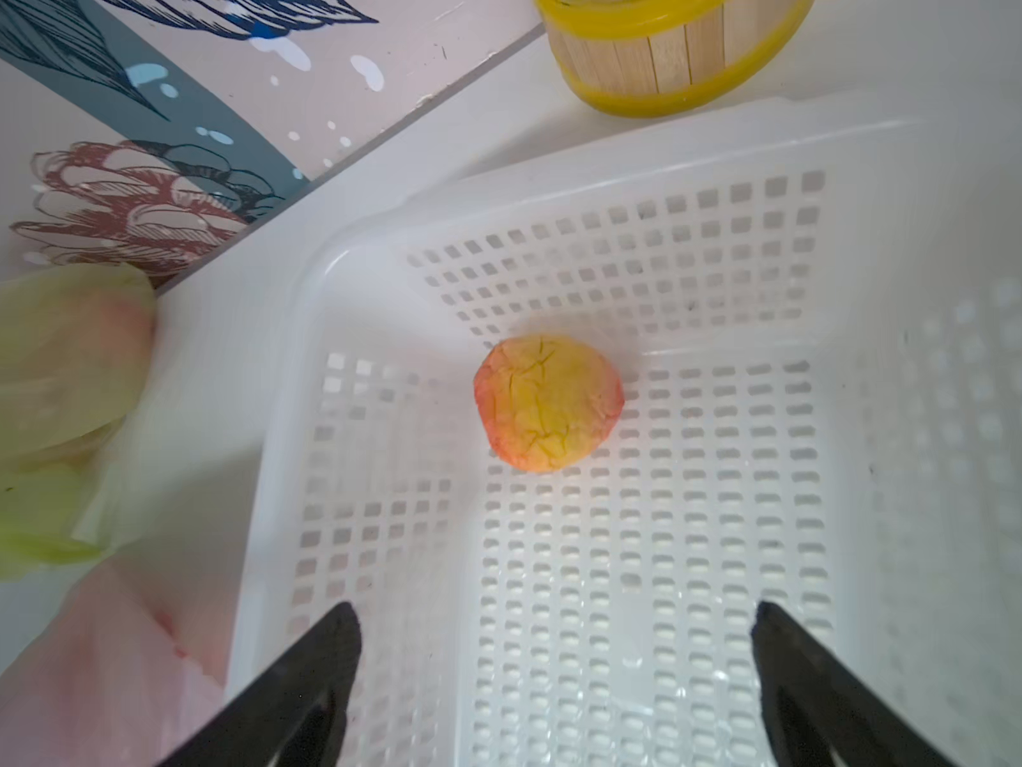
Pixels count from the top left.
Operator: The peach located at (547, 402): how wide?
a) 0.038 m b) 0.067 m c) 0.205 m d) 0.117 m
Robot: b) 0.067 m
Operator: Distance of the yellow tub located at (666, 61) from the lens?
a) 0.086 m b) 0.221 m c) 0.054 m d) 0.138 m
Robot: b) 0.221 m
Operator: Find the depth of the peach located at (547, 402).
a) 0.183 m b) 0.109 m
Robot: a) 0.183 m
Operator: distance camera the white basket located at (315, 287)
a) 0.194 m b) 0.340 m c) 0.110 m d) 0.598 m
Robot: a) 0.194 m
